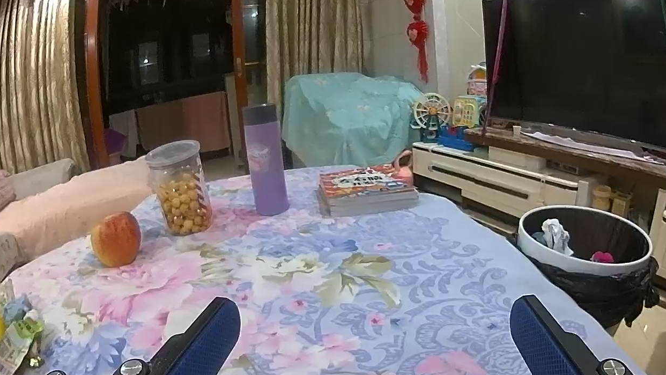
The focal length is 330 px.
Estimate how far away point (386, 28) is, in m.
2.66
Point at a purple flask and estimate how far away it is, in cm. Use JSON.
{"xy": [265, 160], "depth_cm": 54.3}
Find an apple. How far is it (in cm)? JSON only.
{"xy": [116, 239], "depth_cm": 38.4}
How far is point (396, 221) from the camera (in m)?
0.52
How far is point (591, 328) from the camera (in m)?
0.25
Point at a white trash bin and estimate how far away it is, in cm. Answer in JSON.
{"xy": [584, 240], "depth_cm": 45.9}
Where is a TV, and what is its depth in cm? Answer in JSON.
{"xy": [594, 68], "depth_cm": 114.3}
